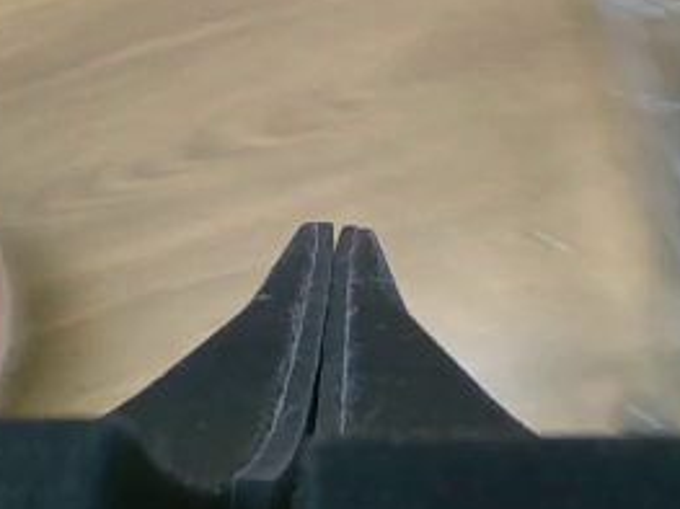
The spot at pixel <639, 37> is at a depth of 17.1 inches.
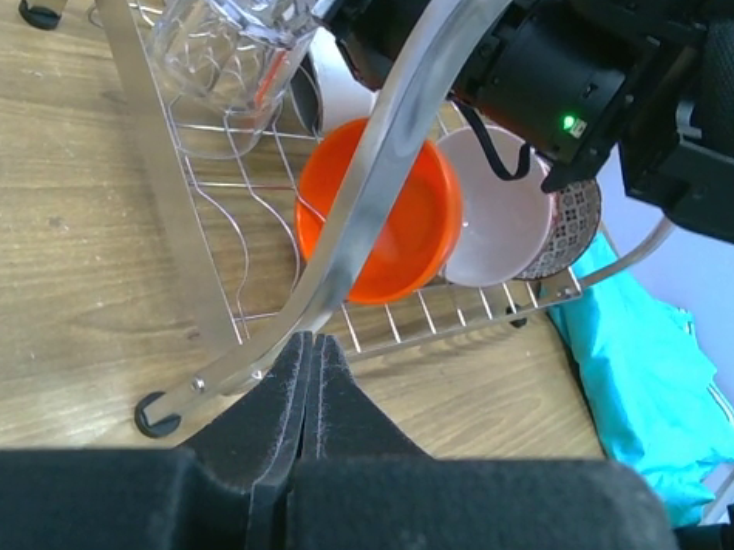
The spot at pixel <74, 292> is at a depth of 12.3 inches.
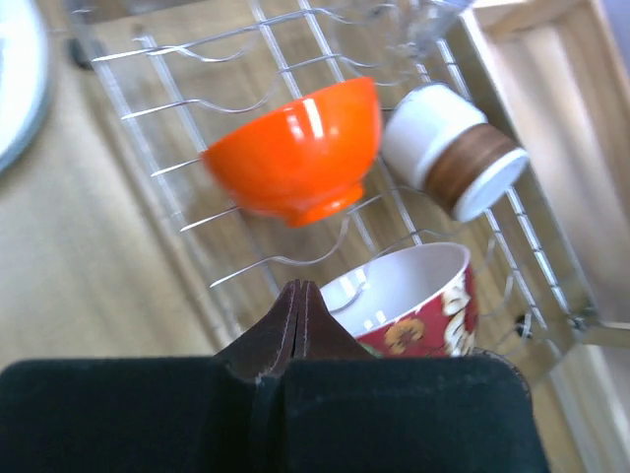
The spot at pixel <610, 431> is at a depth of 14.3 inches.
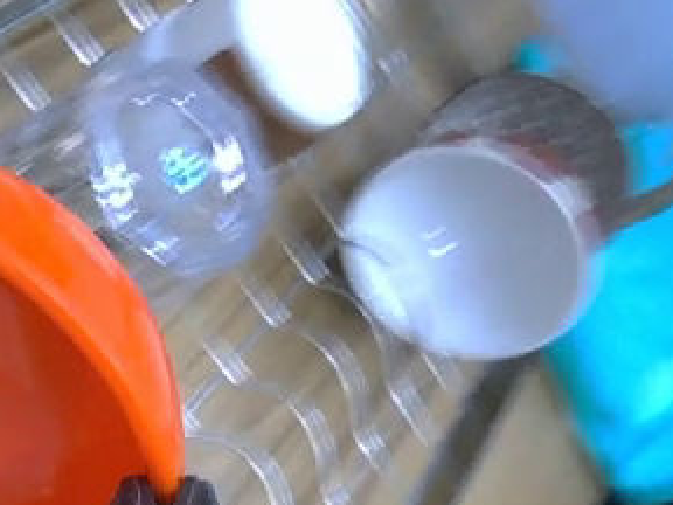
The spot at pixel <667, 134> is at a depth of 33.5 inches.
